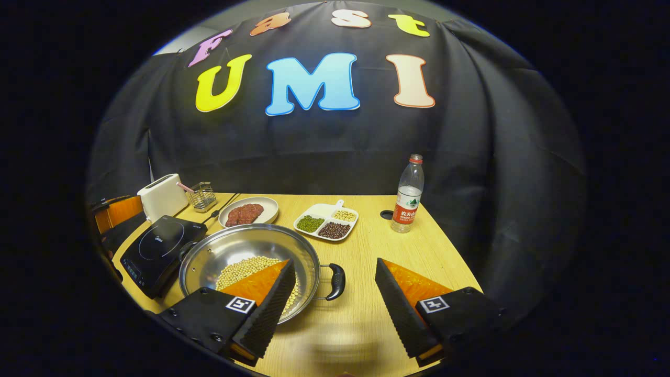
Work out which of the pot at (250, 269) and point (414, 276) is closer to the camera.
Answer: Point (414, 276)
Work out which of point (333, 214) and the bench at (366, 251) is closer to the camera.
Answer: The bench at (366, 251)
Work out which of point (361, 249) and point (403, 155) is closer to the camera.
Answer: Point (361, 249)
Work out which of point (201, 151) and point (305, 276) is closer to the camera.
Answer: Point (305, 276)
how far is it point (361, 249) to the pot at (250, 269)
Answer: About 0.262 m
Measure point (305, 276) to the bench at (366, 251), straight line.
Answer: About 0.167 m
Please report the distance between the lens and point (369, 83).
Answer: About 0.501 m
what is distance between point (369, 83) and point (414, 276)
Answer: About 0.672 m
